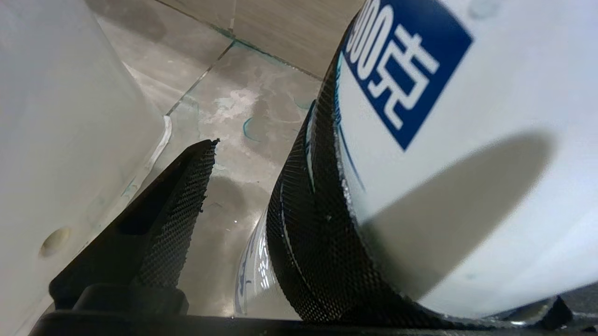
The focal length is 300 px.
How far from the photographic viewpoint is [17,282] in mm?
160

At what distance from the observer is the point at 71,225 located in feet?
0.60

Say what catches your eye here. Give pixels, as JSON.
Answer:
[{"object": "white bottle", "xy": [467, 154]}]
